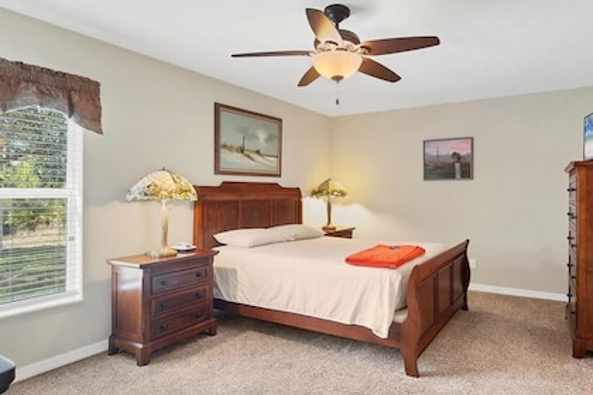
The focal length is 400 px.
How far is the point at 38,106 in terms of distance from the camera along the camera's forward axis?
9.90 feet

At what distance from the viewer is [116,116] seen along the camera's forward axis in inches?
136

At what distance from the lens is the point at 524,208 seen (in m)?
4.44

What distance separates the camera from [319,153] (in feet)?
19.3

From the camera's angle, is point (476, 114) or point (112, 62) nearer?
point (112, 62)

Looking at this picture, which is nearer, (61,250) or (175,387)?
(175,387)

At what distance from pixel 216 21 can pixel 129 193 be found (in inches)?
61.5

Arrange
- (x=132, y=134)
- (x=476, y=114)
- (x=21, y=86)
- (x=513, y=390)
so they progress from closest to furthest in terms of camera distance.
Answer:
(x=513, y=390)
(x=21, y=86)
(x=132, y=134)
(x=476, y=114)

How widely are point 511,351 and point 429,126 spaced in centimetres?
311

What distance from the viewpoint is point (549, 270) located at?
4.28 metres

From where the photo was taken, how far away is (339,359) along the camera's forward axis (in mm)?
3015

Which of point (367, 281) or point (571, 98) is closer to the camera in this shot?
point (367, 281)

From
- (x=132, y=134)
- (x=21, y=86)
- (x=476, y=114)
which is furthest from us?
(x=476, y=114)

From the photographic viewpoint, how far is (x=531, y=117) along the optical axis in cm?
437

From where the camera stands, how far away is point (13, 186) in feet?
9.90

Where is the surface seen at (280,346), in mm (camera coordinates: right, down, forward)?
(-108, 1213, 3310)

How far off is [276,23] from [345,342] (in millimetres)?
2583

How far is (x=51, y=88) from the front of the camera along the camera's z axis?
9.99ft

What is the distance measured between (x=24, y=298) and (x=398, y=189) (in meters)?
4.19

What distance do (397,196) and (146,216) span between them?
328 cm

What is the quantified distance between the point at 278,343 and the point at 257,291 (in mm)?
469

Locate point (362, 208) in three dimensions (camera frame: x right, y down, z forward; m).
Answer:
(1.01, 0.16, 5.82)

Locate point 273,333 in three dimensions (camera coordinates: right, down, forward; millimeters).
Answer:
(-180, 1209, 3614)
